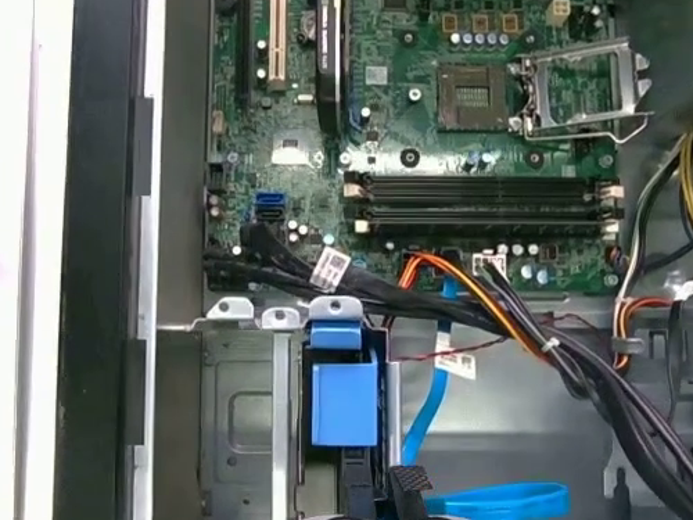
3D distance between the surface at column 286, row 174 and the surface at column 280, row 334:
16.5 cm
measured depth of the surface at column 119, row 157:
16.7 cm
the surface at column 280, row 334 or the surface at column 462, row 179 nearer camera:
The surface at column 280, row 334
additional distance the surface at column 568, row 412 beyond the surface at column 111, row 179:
16.4 cm
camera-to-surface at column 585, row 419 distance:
32.9 cm
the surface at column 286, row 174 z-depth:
32.8 cm
